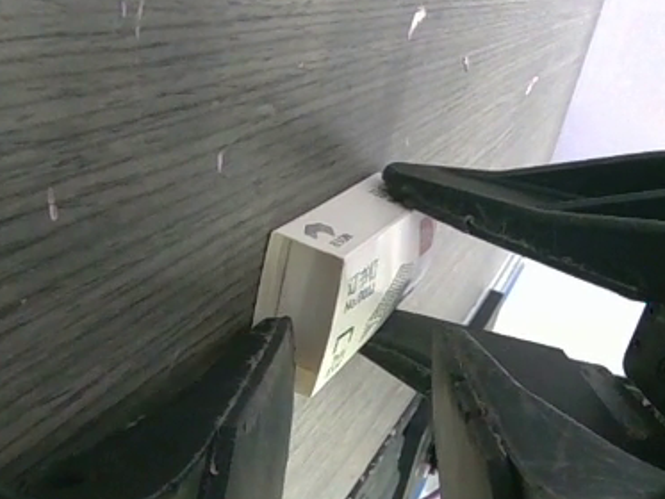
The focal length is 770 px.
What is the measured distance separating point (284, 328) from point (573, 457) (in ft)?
0.221

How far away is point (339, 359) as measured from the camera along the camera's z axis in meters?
0.158

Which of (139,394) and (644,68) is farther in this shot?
(644,68)

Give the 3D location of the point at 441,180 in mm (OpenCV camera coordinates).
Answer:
(24, -15, 168)

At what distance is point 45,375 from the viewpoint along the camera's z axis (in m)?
0.093

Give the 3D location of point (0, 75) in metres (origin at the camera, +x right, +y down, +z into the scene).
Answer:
(-0.030, -0.016, 0.071)

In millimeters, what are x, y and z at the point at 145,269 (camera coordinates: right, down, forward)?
(-25, 3, 106)

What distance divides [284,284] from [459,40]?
0.358 feet

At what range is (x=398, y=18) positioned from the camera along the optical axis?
0.165 metres

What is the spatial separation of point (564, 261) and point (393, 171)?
0.144 feet

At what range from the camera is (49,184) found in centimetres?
8.2

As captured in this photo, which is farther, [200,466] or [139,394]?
[139,394]

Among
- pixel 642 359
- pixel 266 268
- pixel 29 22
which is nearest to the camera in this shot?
pixel 29 22

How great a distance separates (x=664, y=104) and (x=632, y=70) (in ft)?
0.135

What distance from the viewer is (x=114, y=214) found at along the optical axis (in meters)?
0.095

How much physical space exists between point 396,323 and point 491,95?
149mm

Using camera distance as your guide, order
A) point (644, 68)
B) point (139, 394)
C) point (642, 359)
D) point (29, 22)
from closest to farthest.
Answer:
point (29, 22), point (139, 394), point (642, 359), point (644, 68)

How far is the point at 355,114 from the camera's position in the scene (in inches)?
6.35

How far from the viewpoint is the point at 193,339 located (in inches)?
5.03

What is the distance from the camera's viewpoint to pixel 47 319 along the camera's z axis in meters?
0.090

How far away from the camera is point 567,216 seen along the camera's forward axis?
5.89 inches

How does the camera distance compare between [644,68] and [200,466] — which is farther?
[644,68]

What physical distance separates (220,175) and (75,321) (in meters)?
0.033
